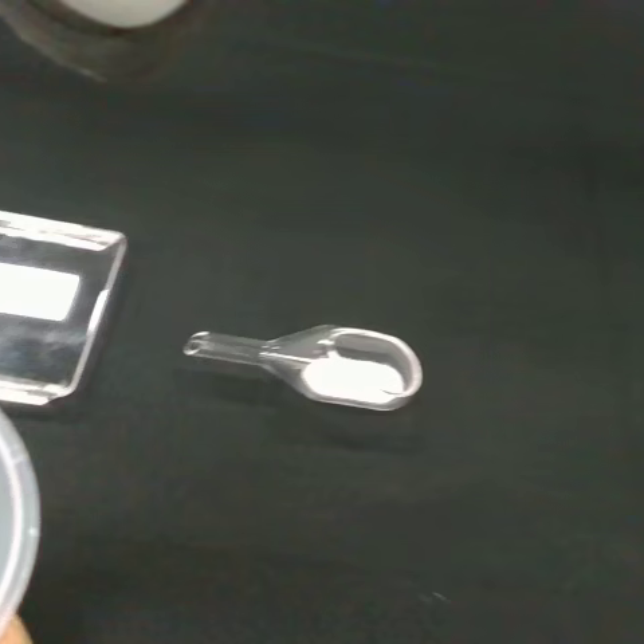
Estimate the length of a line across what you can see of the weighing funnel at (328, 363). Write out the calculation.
Real size ~ 11.2 cm
Edges: (186, 343), (422, 377)
Size in the image = sqrt((422 - 186)**2 + (377 - 343)**2) = 238 px
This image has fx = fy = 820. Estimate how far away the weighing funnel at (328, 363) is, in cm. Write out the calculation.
Distance from the camera = focal length * real size / size in the image = 820 * 11.2 / 238 = 38.6 cm
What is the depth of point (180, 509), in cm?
33.7
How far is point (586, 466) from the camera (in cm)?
38.4
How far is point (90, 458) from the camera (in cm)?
34.3
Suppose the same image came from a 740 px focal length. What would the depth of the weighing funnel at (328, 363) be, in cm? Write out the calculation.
Distance from the camera = focal length * real size / size in the image = 740 * 11.2 / 238 = 34.8 cm
